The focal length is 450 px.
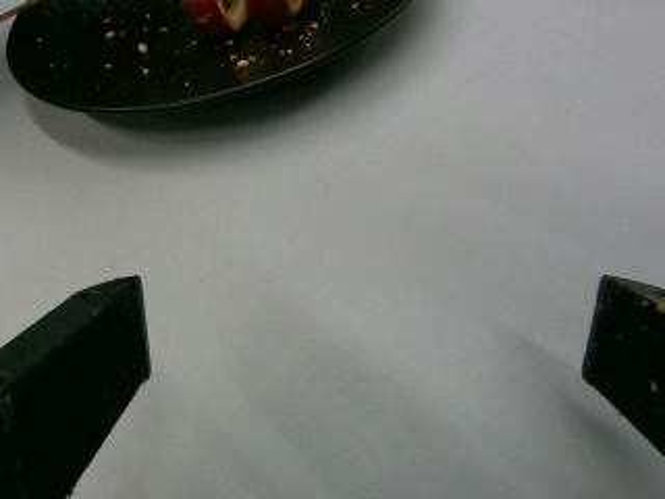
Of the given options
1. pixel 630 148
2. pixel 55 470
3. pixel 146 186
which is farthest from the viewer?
pixel 146 186

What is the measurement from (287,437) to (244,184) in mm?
90

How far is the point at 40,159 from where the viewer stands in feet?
0.62

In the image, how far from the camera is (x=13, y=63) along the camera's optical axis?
19.7 cm

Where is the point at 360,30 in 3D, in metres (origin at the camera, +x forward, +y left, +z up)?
(0.169, -0.010, 0.082)

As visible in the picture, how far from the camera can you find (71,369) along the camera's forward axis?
6.3cm

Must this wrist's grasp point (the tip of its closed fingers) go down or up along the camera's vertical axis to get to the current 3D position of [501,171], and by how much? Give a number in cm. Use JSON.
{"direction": "up", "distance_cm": 3.2}

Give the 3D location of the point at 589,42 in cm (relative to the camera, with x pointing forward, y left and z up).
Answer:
(17.8, -10.1, 8.1)

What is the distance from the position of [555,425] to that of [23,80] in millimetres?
229

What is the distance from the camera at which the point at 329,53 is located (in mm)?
162

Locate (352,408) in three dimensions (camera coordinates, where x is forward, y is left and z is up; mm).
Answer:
(110, -5, -39)

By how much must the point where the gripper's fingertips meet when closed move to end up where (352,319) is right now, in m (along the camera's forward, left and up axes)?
(0.011, 0.001, -0.013)

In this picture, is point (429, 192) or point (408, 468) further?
point (429, 192)

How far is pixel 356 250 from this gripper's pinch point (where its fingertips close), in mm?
26

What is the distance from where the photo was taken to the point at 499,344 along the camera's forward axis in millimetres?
114

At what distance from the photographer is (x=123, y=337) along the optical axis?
0.08 meters

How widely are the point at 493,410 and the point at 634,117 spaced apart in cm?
11.3

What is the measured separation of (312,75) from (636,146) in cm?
12.4

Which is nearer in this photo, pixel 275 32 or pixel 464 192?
pixel 464 192

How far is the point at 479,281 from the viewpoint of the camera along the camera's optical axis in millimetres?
125

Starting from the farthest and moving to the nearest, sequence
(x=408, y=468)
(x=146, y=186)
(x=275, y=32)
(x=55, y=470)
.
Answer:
(x=275, y=32) > (x=146, y=186) > (x=408, y=468) > (x=55, y=470)

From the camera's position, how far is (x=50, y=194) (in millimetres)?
175

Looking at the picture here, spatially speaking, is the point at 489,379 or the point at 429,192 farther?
the point at 429,192

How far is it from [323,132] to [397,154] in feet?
0.10

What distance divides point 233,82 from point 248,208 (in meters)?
0.05

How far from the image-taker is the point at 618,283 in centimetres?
7.6

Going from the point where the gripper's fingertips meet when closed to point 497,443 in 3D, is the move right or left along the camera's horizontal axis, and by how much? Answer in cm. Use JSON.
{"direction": "right", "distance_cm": 3.0}
